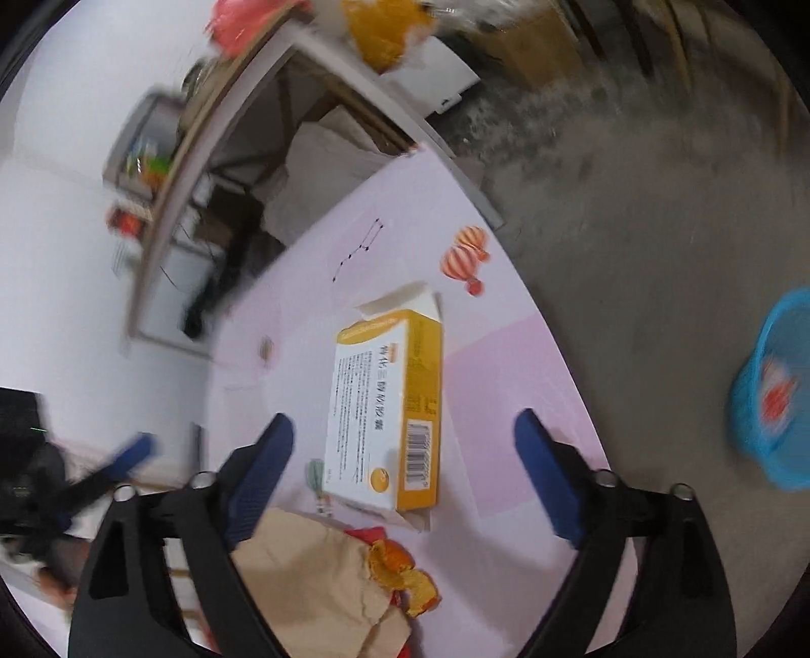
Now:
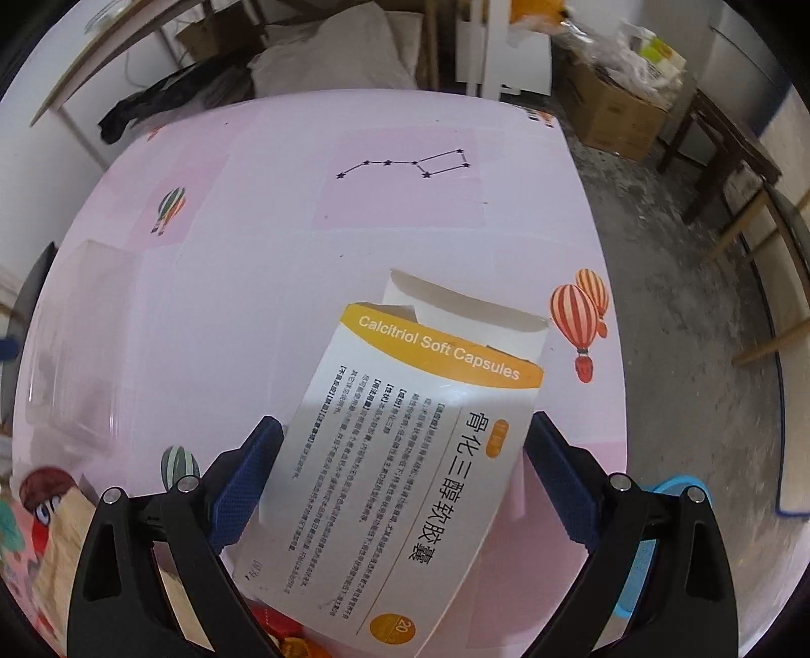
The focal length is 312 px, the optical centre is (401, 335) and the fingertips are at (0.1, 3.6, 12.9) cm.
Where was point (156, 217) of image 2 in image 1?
[261, 359]
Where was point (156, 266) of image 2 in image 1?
[271, 383]
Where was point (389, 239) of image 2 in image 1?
[363, 296]
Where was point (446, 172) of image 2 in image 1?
[374, 239]
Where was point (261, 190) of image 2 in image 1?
[305, 312]
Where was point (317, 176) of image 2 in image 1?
[325, 287]
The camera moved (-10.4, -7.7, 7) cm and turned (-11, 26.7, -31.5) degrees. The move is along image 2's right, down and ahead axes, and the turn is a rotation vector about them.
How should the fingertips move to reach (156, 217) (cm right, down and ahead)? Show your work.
In image 1: (261, 359)
Lens distortion: too large to triangulate
Estimated depth ≈ 18.9 cm
Right of the camera ≈ -20.7 cm
Down from the camera ≈ -10.0 cm
From the fingertips = (right, down, depth) - fingertips = (-20.7, -10.0, 18.9) - (0.1, 3.6, 12.9) = (-20.8, -13.6, 6.0) cm
Between the fingers? no
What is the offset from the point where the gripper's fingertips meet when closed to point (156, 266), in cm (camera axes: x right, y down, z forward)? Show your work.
In image 1: (271, 383)
Lens distortion: too large to triangulate
Estimated depth ≈ 16.8 cm
Right of the camera ≈ -17.6 cm
Down from the camera ≈ -4.9 cm
From the fingertips = (right, down, depth) - fingertips = (-17.6, -4.9, 16.8) - (0.1, 3.6, 12.9) = (-17.7, -8.5, 3.9) cm
Between the fingers? no
